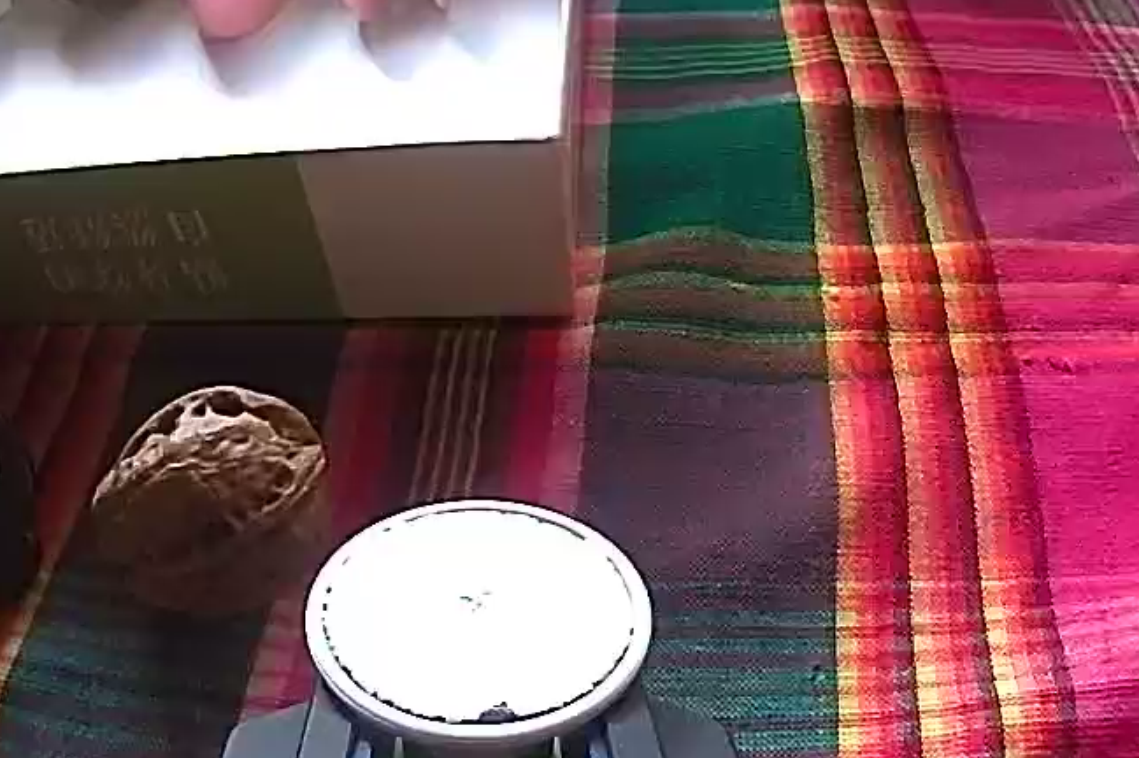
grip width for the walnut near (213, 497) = 30 mm
